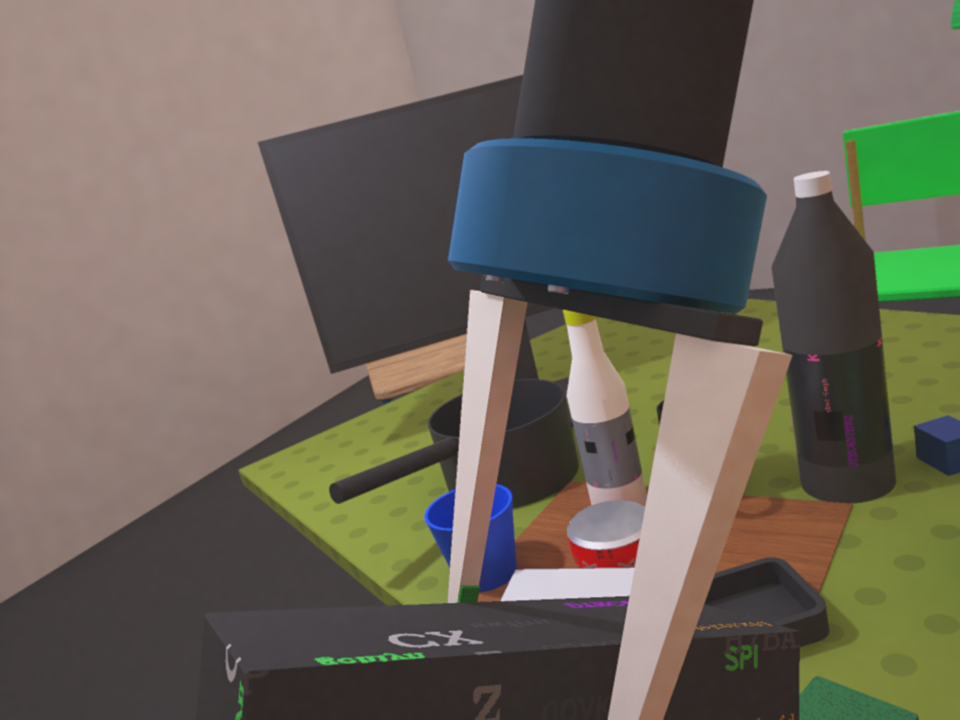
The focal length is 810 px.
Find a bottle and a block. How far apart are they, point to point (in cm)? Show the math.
Bottle: at (833, 350), depth ≈ 73.4 cm
Block: at (939, 444), depth ≈ 78.5 cm
Difference in the image plane ≈ 15.4 cm
Depth difference = 78.5 - 73.4 = 5.1 cm
Total distance = √(difference in the image plane² + depth difference²) = √(15.4² + 5.1²) = 16.2 cm
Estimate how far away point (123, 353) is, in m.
3.160
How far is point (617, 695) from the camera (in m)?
0.185
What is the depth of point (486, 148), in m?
0.192
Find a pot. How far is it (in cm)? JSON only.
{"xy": [524, 455], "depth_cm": 91.2}
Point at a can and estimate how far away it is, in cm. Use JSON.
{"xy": [606, 535], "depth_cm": 76.3}
